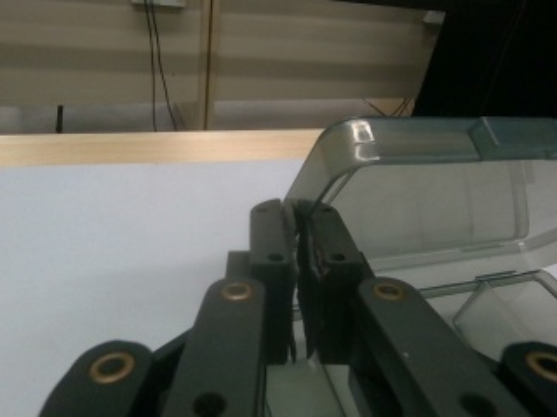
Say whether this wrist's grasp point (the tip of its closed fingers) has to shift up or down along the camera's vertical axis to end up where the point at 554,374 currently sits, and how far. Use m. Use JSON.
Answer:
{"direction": "down", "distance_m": 0.017}

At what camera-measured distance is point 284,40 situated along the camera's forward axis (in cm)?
142.5

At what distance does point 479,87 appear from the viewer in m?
1.396

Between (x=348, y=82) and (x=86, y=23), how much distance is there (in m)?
1.028

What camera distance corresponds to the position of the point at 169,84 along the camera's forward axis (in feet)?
4.410

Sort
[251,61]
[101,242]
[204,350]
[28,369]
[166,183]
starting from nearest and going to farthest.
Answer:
1. [204,350]
2. [28,369]
3. [101,242]
4. [166,183]
5. [251,61]

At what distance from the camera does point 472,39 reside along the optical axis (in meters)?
1.308

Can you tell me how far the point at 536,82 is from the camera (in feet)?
4.176

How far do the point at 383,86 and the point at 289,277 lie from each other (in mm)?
1776

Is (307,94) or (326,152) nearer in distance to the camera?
(326,152)

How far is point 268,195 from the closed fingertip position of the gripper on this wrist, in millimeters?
214

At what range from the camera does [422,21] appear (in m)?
1.576

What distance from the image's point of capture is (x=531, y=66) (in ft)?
4.214

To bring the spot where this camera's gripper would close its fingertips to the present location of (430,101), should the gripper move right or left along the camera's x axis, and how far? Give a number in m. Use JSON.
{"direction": "right", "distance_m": 0.557}

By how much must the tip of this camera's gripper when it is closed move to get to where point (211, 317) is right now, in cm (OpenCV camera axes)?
(-1.4, 1.1, -5.0)

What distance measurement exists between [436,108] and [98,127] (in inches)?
54.05

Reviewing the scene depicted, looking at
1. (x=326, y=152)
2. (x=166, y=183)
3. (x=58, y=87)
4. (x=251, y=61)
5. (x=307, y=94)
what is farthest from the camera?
(x=307, y=94)

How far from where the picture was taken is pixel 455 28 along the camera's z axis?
1.292m

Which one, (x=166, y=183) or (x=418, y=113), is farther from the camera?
(x=418, y=113)

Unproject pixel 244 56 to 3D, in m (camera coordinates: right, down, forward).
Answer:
(-0.129, -0.570, 1.407)

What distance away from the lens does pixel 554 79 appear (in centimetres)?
122.1

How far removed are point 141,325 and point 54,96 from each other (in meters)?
1.306

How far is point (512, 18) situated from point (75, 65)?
1431 mm

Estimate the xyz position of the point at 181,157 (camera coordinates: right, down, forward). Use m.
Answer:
(-0.102, -0.054, 0.392)

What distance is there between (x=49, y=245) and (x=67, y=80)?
3.958 feet

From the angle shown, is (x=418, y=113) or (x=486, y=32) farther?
(x=418, y=113)

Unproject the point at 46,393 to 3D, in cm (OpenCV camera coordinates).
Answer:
(-11.1, 8.9, 17.3)
